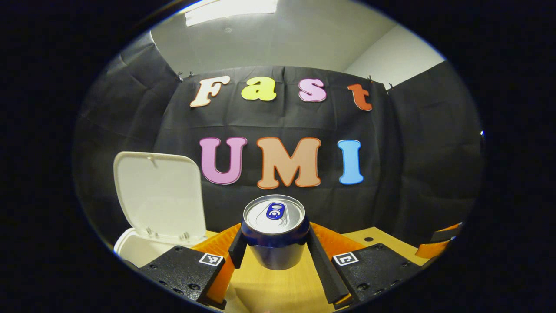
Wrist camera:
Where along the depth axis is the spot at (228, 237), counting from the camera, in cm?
about 10.3 centimeters
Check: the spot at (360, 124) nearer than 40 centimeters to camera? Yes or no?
no
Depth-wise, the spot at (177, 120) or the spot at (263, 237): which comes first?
the spot at (263, 237)
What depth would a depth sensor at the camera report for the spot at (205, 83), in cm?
about 73.9 centimeters
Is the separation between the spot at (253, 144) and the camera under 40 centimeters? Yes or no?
no
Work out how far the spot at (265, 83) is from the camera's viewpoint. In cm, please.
about 75.1 centimeters
